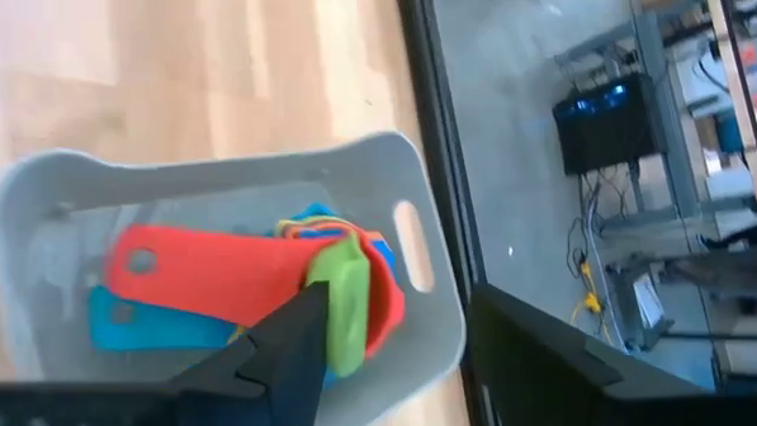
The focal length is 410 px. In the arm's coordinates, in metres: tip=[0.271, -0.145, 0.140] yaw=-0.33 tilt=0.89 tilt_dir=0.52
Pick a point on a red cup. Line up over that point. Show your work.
Red cup: pixel (227, 271)
Spot straight below the gripper: (201, 314)
Offset right in the image ≈ -0.012 m (as if seen from straight overhead; perspective puts the point's pixel right of the landing spot)
Offset up in the image ≈ 0.015 m
Image right, in the arm's axes = (cos(yaw), sin(yaw)) = (cos(-0.33), sin(-0.33)) = (0.946, -0.324)
Image up, in the arm's axes = (-sin(yaw), cos(yaw)) = (0.324, 0.946)
Move = offset right × image right + offset up × image up = -0.012 × (0.946, -0.324) + 0.015 × (0.324, 0.946) = (-0.006, 0.018) m
Target = tip + move = (0.271, -0.145) + (-0.006, 0.018) = (0.265, -0.127) m
Distance to move = √((-0.006)² + 0.018²) = 0.019 m
Already lined up (within 0.02 m)? 0.019 < 0.02, so yes
